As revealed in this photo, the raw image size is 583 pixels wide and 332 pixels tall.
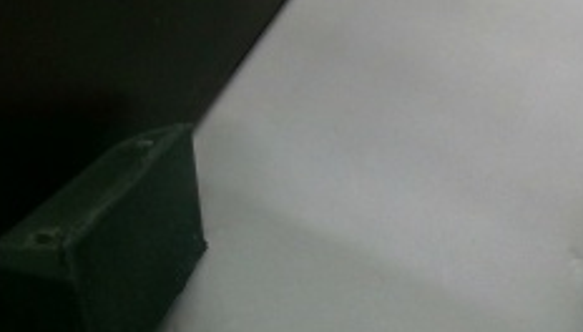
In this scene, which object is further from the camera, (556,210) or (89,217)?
(556,210)

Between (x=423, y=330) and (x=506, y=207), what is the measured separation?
3.5cm

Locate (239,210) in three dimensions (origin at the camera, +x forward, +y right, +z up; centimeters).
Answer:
(13.8, -1.2, -1.0)

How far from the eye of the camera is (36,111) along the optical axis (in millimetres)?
106

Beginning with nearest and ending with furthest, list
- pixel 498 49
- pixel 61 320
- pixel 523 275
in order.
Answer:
pixel 61 320, pixel 523 275, pixel 498 49

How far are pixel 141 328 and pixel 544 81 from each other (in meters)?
0.111

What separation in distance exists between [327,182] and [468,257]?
38 mm

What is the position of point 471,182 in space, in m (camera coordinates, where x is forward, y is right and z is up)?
(0.130, 0.044, -0.004)

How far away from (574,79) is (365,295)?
78 millimetres

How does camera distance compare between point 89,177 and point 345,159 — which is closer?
point 89,177

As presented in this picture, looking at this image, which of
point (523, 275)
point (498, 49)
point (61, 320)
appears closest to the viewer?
point (61, 320)

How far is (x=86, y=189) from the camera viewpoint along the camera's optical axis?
8.0 centimetres

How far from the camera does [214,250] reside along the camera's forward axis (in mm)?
136

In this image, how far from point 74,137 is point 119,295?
3.3cm

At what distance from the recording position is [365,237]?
130mm

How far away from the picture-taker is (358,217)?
0.433 ft

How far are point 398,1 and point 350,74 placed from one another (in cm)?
2.8

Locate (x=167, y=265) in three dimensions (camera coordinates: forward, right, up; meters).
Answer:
(0.091, -0.019, -0.015)

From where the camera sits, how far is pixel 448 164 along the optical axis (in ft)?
0.435

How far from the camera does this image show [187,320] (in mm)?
130

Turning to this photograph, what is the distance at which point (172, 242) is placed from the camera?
9.2 centimetres

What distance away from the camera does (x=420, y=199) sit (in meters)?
0.131

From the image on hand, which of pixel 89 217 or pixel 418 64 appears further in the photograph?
pixel 418 64
